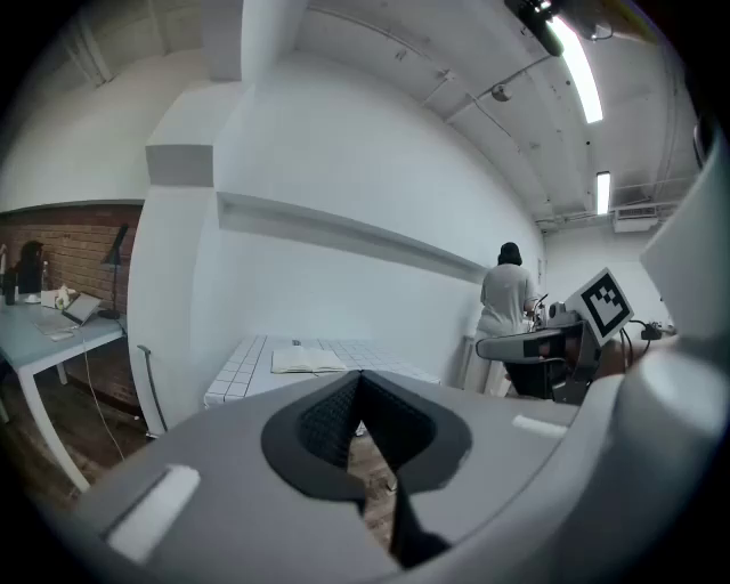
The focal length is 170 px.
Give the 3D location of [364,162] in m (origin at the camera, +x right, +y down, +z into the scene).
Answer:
(0.009, -0.811, 0.941)

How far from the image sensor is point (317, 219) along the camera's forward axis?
966 millimetres

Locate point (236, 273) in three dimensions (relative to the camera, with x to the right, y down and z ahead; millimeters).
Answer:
(-688, -95, 814)

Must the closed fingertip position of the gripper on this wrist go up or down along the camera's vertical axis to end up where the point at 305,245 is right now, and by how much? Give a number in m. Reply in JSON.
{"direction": "up", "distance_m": 0.317}

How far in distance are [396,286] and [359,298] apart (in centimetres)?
29.9

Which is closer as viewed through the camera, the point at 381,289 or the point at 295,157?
the point at 295,157

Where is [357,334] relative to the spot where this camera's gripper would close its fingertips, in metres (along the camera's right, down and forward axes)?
(-0.045, 0.242, 1.018)

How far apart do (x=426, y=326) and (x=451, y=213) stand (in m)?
0.98

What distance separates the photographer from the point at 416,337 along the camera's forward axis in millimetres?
1348

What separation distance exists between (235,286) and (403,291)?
1093mm

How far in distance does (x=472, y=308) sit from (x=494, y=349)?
183.1cm

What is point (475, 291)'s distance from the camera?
168.9 cm

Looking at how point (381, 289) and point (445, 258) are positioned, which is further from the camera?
point (445, 258)

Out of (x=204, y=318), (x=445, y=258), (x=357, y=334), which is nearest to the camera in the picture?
(x=204, y=318)

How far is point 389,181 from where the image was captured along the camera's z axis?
1023mm

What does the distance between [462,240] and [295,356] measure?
60.22 inches

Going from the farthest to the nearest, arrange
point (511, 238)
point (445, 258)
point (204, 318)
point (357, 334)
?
point (511, 238) > point (445, 258) > point (357, 334) > point (204, 318)

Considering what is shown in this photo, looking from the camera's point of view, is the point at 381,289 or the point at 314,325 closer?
the point at 314,325

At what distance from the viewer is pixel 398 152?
1054mm

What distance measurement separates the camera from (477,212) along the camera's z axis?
148.6 cm

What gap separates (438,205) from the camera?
122.4 centimetres

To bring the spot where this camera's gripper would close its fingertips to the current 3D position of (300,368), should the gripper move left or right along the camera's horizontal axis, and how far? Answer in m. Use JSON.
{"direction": "left", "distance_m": 0.240}

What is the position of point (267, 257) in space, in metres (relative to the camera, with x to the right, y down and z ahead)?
(-0.533, -0.187, 0.880)

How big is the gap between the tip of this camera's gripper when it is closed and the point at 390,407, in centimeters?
4.0

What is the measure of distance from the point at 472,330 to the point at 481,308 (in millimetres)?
289

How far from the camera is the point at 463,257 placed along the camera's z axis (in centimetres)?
136.8

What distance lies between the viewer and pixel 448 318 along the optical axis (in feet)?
4.95
